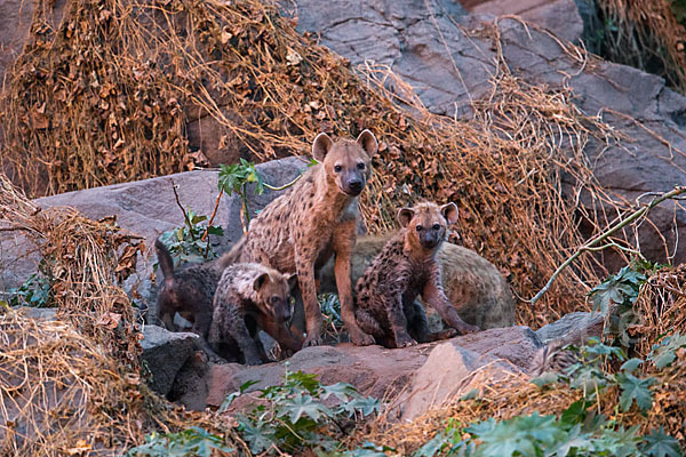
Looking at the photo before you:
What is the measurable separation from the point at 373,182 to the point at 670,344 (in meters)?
8.04

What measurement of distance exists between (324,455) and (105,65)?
32.4 feet

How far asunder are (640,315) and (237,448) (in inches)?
106

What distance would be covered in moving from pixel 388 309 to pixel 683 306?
2.55 metres

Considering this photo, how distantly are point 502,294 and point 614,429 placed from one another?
5.32 meters

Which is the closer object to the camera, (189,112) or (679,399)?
(679,399)

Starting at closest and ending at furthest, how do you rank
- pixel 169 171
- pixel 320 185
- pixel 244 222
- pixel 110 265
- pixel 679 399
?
pixel 679 399
pixel 110 265
pixel 320 185
pixel 244 222
pixel 169 171

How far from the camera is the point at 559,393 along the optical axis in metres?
7.50

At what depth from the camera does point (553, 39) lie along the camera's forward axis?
20.2 metres

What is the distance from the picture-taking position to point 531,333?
401 inches

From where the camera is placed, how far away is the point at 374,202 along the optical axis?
15.8 metres

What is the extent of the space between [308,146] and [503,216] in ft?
6.43

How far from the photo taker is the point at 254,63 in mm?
16953

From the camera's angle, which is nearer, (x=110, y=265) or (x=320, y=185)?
(x=110, y=265)

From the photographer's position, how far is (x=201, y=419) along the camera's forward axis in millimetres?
8102

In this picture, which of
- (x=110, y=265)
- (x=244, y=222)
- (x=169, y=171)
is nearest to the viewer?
(x=110, y=265)

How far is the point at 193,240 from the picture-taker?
1312cm

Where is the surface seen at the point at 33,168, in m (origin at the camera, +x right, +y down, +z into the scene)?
(-2.94, -0.57, 17.41)

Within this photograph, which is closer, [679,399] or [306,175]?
[679,399]

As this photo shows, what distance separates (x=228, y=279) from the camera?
11.6 m

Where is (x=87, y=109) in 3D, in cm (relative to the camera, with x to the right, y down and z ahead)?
(-239, -112, 1716)

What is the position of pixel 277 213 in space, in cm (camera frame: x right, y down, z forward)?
(-45, -11, 1251)

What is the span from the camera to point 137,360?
902 cm
